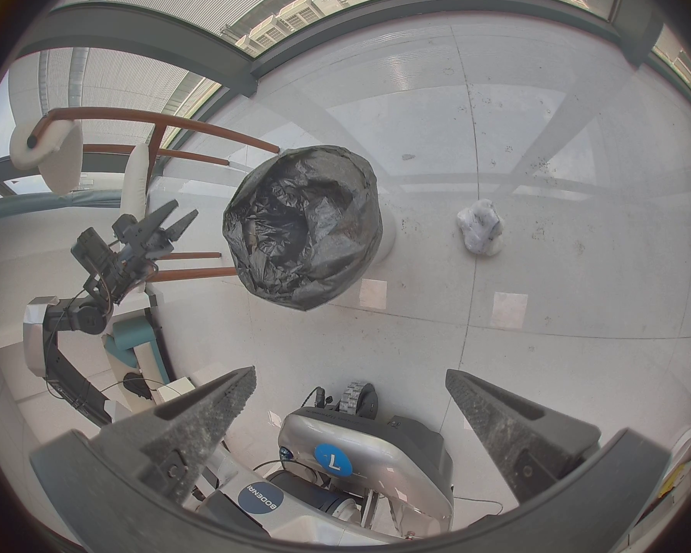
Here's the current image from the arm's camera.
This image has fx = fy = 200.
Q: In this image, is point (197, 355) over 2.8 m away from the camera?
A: nope
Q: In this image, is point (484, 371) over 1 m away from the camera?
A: nope
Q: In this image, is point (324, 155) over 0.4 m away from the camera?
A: nope
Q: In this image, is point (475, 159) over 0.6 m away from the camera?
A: nope
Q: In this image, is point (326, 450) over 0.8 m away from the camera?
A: nope
